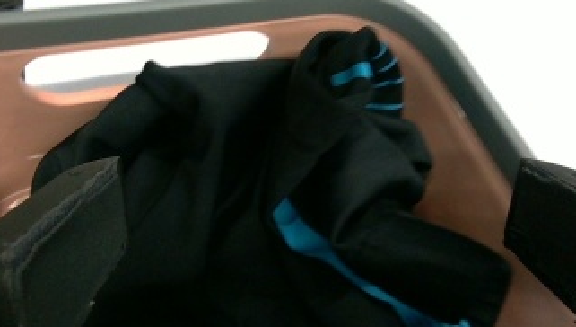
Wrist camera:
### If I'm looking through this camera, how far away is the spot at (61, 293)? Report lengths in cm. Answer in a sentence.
Relative to the camera, the spot at (61, 293) sits at a depth of 6.3 centimeters.

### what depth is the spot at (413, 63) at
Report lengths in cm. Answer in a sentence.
From the lens, the spot at (413, 63) is about 14.3 centimeters away.

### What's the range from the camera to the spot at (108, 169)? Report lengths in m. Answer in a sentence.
From where the picture was taken, the spot at (108, 169) is about 0.077 meters away.

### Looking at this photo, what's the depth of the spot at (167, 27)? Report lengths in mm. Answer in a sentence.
The spot at (167, 27) is at a depth of 121 millimeters.

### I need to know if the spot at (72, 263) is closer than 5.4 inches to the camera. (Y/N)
Y

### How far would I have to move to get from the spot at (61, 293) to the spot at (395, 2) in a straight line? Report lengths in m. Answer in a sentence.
The actual distance between the spot at (61, 293) and the spot at (395, 2) is close to 0.131 meters.

